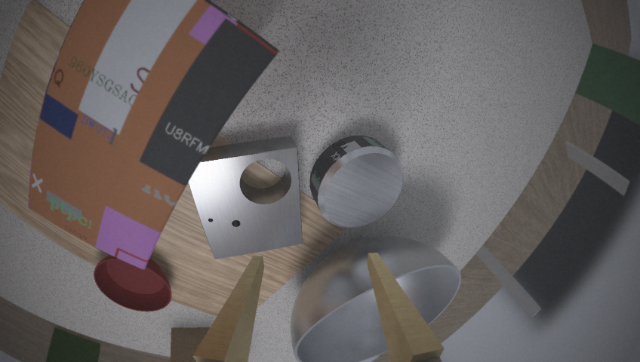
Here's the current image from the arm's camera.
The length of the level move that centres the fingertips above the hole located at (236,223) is 5.2 cm.
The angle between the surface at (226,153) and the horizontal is 90 deg.
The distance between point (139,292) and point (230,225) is 17.8 cm.
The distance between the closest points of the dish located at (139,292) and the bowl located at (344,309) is 13.4 cm.
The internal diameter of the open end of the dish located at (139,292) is 9.1 cm.
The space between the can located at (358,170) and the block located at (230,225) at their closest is 1.4 cm.
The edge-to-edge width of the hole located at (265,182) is 4.1 cm.
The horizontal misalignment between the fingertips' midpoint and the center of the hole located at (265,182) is 3.4 cm.
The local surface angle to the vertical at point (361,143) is 0 deg.
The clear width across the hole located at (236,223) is 0.8 cm.
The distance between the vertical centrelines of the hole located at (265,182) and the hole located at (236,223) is 4.7 cm.
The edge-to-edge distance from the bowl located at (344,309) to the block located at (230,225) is 3.3 cm.
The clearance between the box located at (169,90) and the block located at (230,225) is 1.1 cm.
